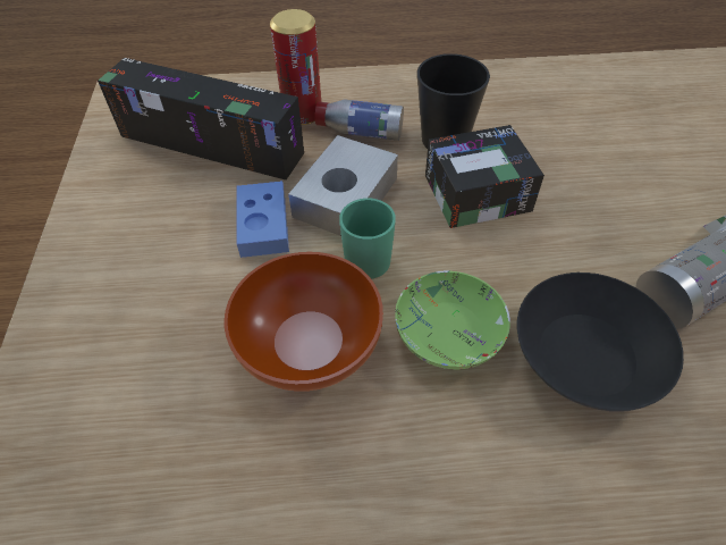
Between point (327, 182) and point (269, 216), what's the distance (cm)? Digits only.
8
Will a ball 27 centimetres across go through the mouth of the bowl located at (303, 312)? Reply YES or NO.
NO
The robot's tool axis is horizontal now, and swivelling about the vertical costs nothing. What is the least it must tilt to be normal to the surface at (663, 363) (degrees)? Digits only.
42
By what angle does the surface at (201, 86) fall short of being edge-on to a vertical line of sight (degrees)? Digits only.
90
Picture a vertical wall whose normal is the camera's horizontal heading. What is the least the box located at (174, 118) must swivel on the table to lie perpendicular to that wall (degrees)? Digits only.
68
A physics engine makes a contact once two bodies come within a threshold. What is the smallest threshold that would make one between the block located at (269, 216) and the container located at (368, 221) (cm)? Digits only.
6
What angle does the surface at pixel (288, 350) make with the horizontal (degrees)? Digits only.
0
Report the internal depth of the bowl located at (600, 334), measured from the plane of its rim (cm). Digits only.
3
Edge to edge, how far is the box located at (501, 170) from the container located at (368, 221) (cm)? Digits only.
8
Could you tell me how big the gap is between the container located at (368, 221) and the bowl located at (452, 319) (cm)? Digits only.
4
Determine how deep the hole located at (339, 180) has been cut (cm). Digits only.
4
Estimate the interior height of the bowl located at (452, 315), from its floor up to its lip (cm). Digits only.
2
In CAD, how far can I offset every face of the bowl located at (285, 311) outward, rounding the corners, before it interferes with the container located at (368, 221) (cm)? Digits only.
2
